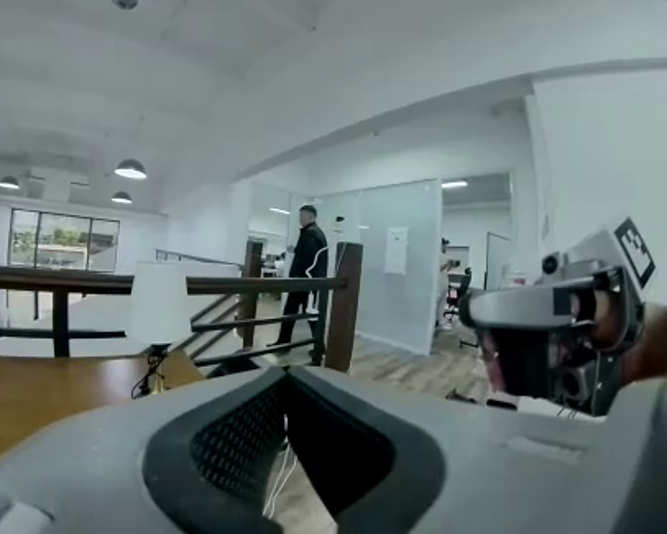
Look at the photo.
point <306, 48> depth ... 81.0 inches
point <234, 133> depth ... 116.8 inches
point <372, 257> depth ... 155.5 inches
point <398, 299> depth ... 143.4 inches
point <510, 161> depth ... 106.2 inches
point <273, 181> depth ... 164.8 inches
